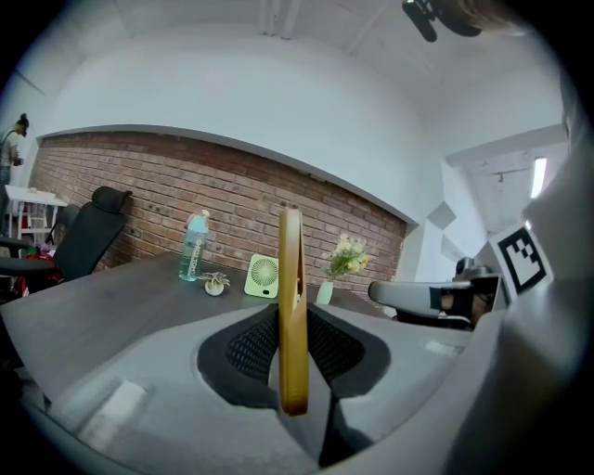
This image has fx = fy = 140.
Straight-line distance, the spot at pixel <295, 253> to the calculator at <290, 307>?
around 4.1 centimeters

Straight-line distance, the spot at pixel <398, 301> to the spot at pixel <204, 118>?
around 104.3 centimeters

Straight-line distance, the spot at pixel <405, 286> to the spot at pixel <298, 238>?
around 12.1 centimeters

Straight-line distance, the spot at pixel <290, 140> to the spot at pixel <418, 304>?
around 84.7 centimeters

Is the spot at pixel <290, 140> further away from the camera than the spot at pixel <295, 253>?
yes

Which has the lower depth value, the calculator at <290, 307> or the spot at pixel <204, 118>?
the calculator at <290, 307>

Along the viewing direction, how far away is the spot at pixel <398, 301>?
around 11.8 centimeters

